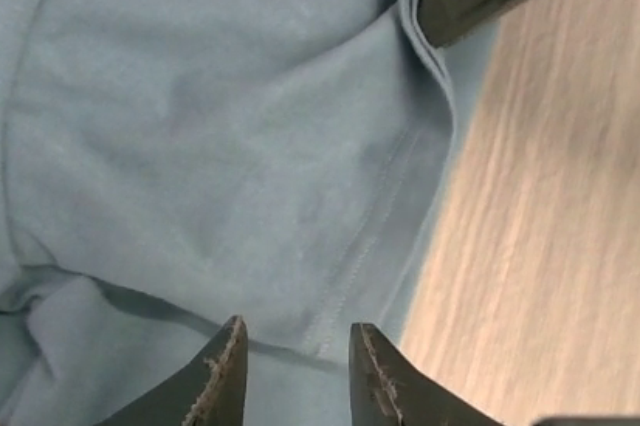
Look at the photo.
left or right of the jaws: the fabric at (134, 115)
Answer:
left
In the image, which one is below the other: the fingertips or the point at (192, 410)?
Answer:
the point at (192, 410)
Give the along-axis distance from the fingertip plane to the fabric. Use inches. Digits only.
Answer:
2.7
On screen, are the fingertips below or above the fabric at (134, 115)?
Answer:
below
